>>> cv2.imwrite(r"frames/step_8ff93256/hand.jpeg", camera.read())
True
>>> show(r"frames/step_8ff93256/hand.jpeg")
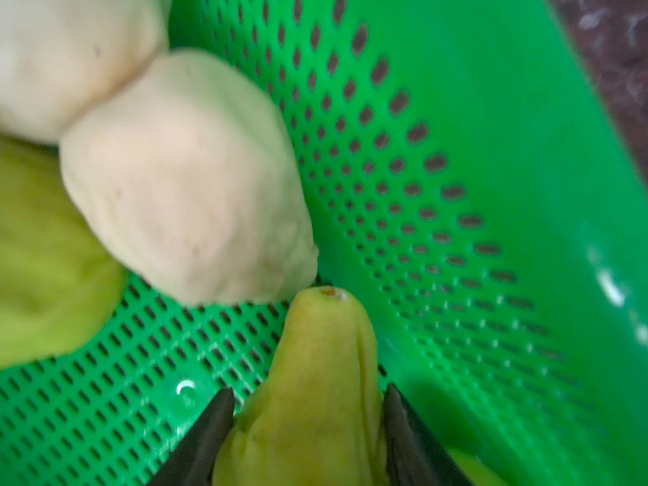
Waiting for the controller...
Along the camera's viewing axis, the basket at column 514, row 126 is 2.0 inches out.
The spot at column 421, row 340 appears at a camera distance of 5.0 inches.
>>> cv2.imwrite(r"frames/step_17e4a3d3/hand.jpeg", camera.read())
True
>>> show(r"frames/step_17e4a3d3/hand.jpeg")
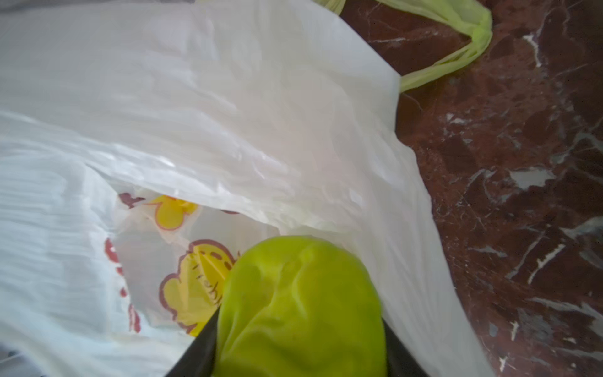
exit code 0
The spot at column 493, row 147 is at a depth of 6.6 inches.
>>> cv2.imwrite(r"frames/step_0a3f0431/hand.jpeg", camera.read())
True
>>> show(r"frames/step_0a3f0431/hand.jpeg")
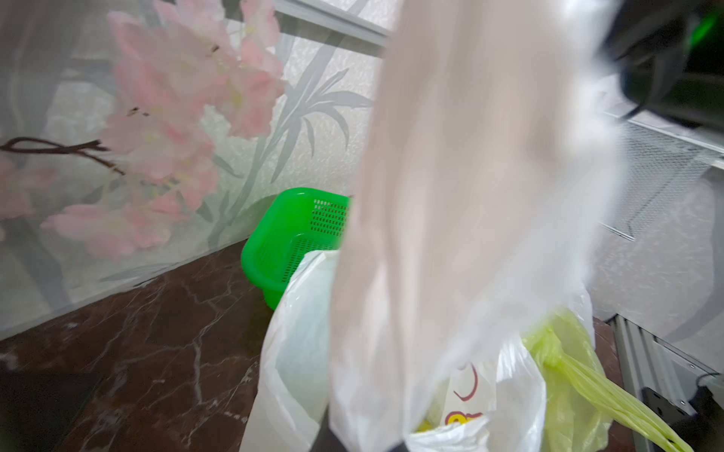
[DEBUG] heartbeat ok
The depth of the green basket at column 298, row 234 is 21.8 inches.
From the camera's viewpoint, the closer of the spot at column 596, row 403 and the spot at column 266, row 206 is the spot at column 596, row 403.
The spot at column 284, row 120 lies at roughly 19.7 inches from the camera.
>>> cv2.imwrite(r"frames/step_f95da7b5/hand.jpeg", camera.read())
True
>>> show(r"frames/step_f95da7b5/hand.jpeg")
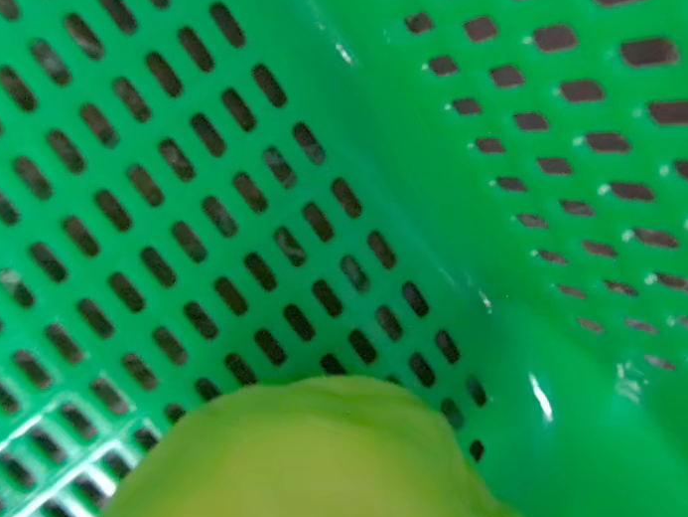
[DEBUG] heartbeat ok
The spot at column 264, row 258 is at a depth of 4.7 inches.
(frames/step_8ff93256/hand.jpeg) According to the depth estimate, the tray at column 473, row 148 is 2.2 inches from the camera.
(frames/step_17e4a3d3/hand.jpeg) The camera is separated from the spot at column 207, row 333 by 2.9 inches.
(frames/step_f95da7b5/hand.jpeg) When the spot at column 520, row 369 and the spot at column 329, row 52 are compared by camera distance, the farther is the spot at column 520, row 369.
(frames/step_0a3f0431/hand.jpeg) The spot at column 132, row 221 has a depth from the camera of 6.5 inches.
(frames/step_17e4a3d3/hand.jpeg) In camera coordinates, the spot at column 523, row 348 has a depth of 5.8 inches.
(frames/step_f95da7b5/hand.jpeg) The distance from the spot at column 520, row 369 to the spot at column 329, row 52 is 2.7 inches.
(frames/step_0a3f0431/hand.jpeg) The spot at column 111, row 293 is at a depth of 14.5 inches.
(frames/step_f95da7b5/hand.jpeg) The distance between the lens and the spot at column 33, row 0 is 4.0 inches.
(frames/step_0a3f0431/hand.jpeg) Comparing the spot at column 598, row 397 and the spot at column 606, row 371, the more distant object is the spot at column 606, row 371.
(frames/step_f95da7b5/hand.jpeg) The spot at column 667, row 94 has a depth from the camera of 2.9 inches.
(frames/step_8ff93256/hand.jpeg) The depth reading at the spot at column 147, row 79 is 2.7 inches.
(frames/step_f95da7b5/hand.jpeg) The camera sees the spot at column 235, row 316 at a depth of 4.7 inches.
